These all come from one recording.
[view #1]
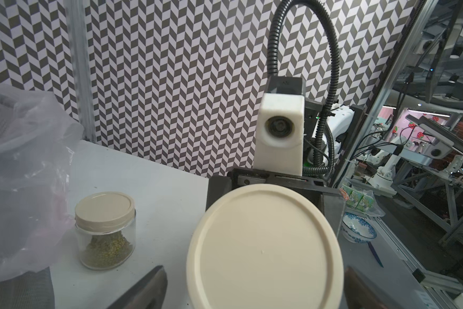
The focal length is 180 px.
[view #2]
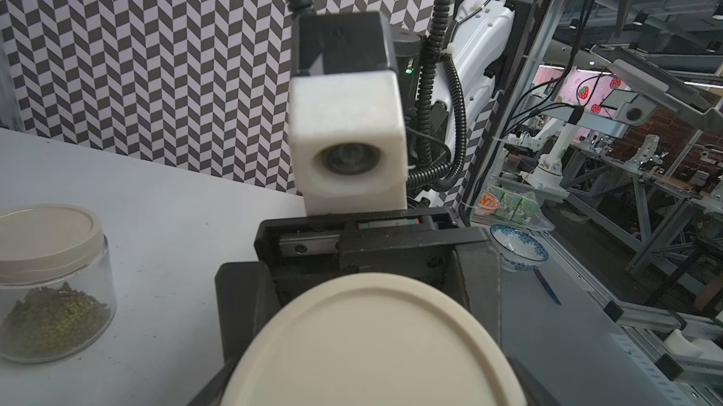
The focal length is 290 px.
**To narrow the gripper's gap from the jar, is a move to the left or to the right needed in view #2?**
left

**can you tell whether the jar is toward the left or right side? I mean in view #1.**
left

